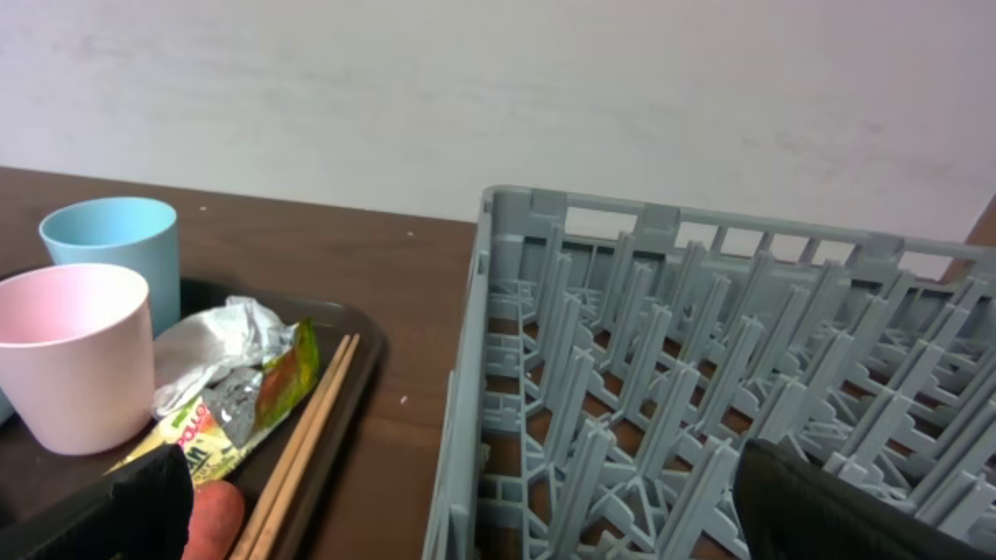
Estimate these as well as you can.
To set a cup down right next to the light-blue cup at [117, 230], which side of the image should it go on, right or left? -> Left.
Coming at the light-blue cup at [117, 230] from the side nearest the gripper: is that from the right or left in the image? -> Right.
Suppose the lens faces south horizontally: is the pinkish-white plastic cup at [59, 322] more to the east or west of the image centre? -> East.
